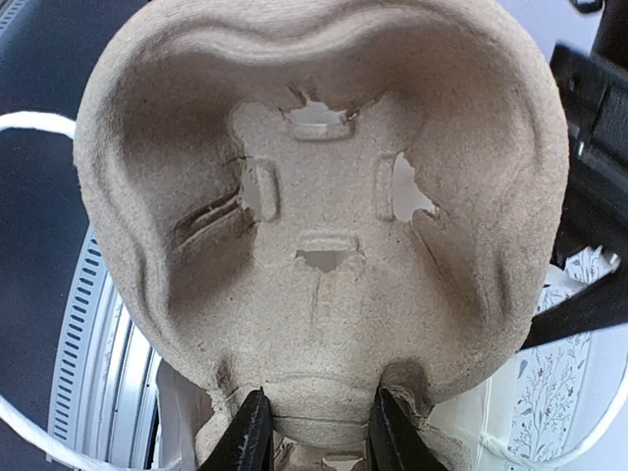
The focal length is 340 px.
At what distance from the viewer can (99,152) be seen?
6.1 centimetres

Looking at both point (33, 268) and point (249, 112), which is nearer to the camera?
point (249, 112)

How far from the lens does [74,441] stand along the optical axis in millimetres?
268

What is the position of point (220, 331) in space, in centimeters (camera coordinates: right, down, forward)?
(-2.8, 2.9, 9.4)

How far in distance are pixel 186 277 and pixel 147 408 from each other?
0.32 metres

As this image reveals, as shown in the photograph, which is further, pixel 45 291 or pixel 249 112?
pixel 45 291

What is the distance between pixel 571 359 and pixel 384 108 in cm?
64.6

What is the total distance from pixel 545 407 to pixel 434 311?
0.57m

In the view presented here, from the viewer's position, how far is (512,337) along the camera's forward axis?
6.7cm

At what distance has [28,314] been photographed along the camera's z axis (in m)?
0.28

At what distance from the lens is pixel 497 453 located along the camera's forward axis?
39.6cm

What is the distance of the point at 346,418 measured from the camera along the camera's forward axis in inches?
3.36

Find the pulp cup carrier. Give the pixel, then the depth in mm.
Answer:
(324,226), 107 mm

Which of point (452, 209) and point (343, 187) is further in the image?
point (343, 187)

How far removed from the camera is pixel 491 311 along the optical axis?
0.07 m

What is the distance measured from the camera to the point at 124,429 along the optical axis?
290 mm

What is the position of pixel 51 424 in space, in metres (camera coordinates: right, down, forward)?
(-0.313, 0.226, 0.264)

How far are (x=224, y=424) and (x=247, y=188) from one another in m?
0.07
